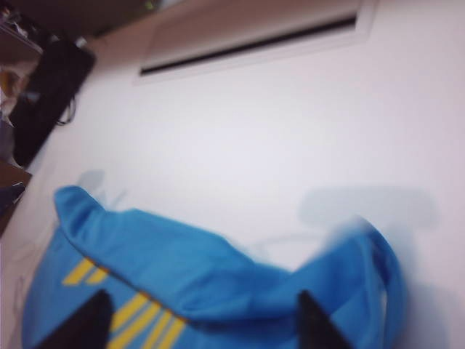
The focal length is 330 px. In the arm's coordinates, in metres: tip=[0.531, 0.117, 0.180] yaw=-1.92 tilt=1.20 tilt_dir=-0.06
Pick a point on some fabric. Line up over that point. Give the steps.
Fabric: at (183, 289)
Where the gripper would land: (344, 339)
Offset right in the image: about -0.125 m
Offset up in the image: about 0.040 m
Image right, in the arm's axes = (cos(yaw), sin(yaw)) = (cos(-1.92), sin(-1.92)) = (-0.342, -0.940)
Image up, in the arm's axes = (-sin(yaw), cos(yaw)) = (0.940, -0.342)
Move = offset right * image right + offset up * image up = -0.125 * (-0.342, -0.940) + 0.040 * (0.940, -0.342) = (0.080, 0.104) m
Goal = tip + move = (0.531, 0.117) + (0.080, 0.104) = (0.611, 0.221) m
Distance to move = sqrt(0.080^2 + 0.104^2) = 0.131 m
Lined up to begin with (within 0.02 m)? 0.131 >= 0.02, so no
